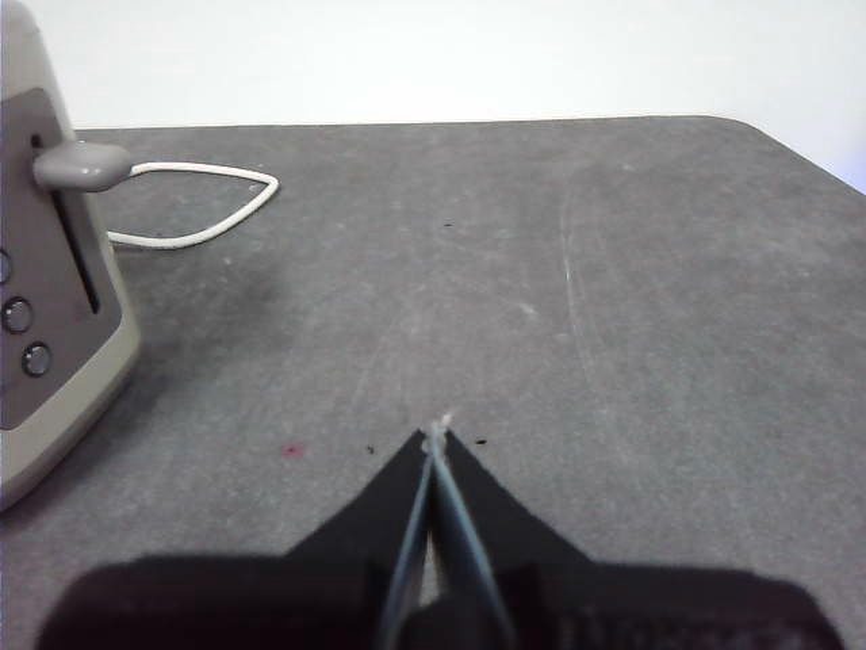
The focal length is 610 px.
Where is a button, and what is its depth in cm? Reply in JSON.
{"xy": [16, 316], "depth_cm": 22.7}
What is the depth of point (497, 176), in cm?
57.5
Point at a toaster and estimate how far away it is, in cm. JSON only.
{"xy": [48, 327], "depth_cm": 24.3}
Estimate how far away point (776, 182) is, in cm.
56.5
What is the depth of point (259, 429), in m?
0.294
